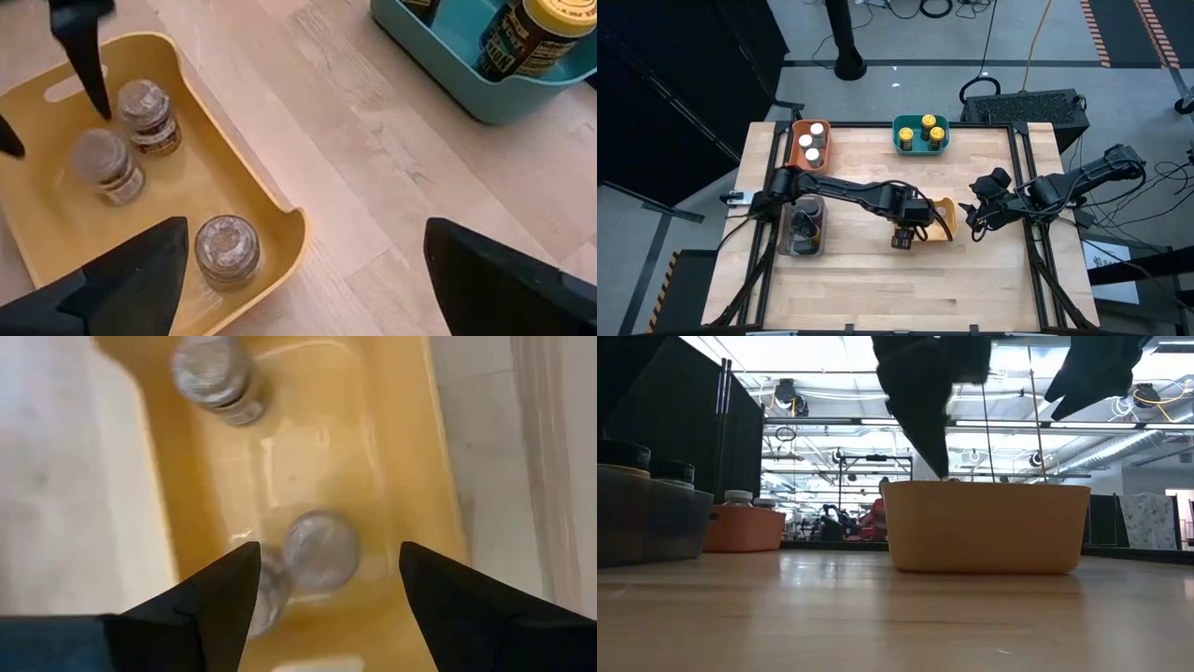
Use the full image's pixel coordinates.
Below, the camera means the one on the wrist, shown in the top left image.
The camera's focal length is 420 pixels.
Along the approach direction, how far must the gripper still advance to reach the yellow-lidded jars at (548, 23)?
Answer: About 193 millimeters
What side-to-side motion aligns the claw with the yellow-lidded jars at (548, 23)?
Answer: Right 175 millimeters
